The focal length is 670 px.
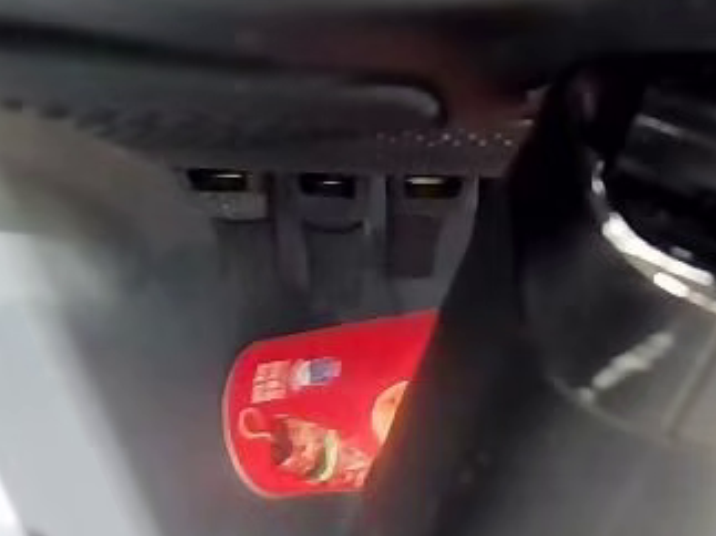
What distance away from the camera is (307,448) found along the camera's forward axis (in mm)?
219

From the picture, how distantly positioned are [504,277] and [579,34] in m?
0.022

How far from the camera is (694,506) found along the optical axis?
0.056 m

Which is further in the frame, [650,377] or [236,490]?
[236,490]

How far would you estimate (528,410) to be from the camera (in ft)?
0.191

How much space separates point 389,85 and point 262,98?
0.044 feet

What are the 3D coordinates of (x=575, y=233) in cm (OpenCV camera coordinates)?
(1.8, -0.3, 5.6)

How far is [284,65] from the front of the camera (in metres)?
0.062

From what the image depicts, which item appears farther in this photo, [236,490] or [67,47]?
[236,490]

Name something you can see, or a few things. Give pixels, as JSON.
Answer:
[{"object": "red can", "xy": [315, 415]}]

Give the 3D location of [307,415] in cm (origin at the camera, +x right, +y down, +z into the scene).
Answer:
(-1.6, 4.8, 21.9)

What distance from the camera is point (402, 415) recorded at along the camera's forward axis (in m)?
0.073

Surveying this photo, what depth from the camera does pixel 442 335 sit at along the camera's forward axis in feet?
0.224

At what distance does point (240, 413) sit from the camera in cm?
23.3

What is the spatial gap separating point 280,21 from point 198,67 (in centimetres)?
1.1

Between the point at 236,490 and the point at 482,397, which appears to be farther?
the point at 236,490

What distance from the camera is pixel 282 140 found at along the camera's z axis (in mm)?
84
